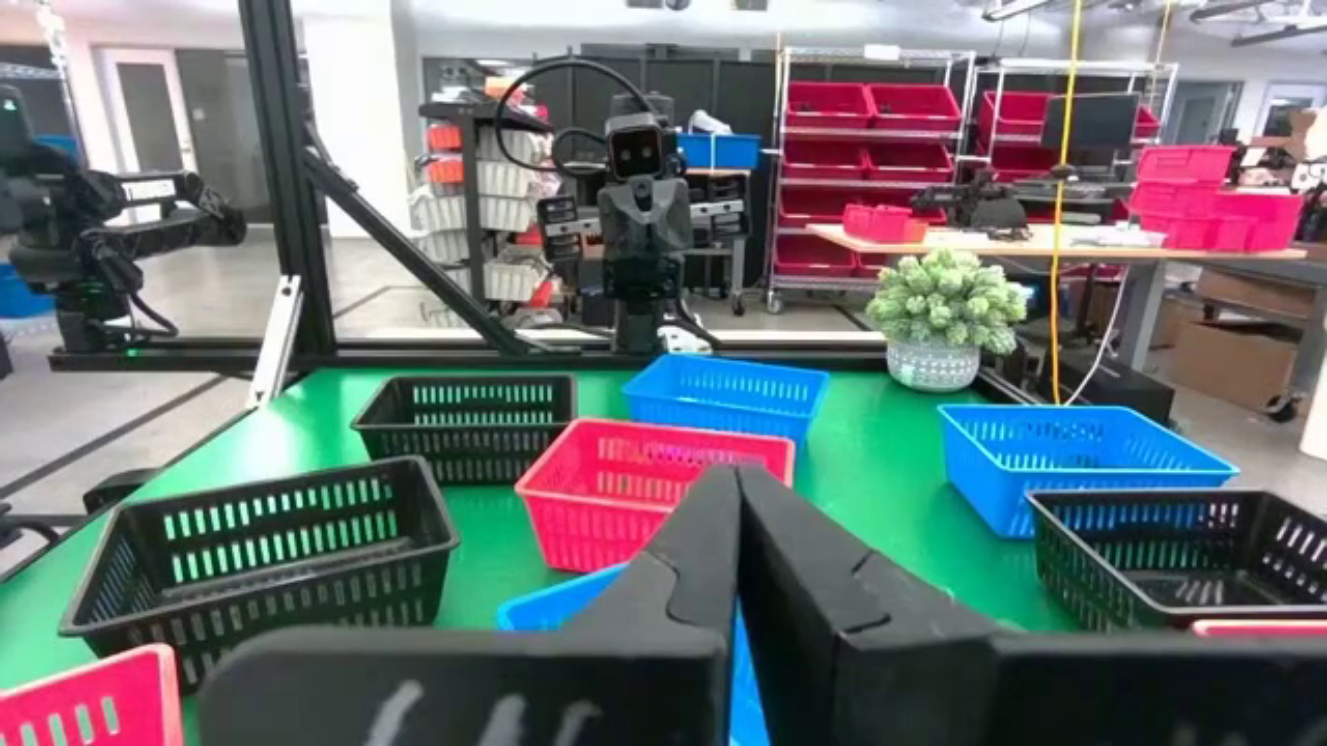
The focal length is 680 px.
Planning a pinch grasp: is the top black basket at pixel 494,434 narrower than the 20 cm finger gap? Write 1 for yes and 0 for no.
1

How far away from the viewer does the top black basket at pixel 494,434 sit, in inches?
18.4 in

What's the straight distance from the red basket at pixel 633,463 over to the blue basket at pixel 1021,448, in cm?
30.4 cm

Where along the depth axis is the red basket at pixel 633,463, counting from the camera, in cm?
46.3 cm

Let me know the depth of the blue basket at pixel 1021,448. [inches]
20.5 in

